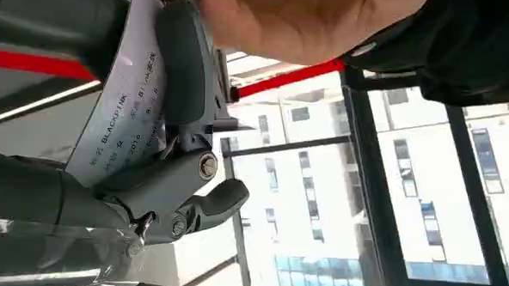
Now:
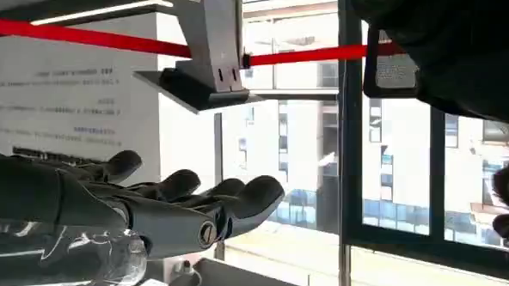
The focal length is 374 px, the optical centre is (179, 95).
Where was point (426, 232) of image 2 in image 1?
[487, 282]
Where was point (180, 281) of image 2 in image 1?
out of view
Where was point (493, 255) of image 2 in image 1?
out of view
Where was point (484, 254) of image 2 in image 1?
out of view
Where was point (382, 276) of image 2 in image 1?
out of view
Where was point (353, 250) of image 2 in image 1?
out of view
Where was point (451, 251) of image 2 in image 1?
out of view
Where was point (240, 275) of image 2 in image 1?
out of view
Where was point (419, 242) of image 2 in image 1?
out of view
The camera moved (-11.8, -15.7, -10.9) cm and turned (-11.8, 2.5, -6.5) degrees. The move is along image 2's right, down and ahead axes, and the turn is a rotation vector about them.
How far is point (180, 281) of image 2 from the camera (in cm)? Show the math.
Match in image 1: out of view, so can't triangulate
Depth ~ 341.1 cm
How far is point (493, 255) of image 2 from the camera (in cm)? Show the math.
Match in image 1: out of view, so can't triangulate
Depth ~ 273.1 cm
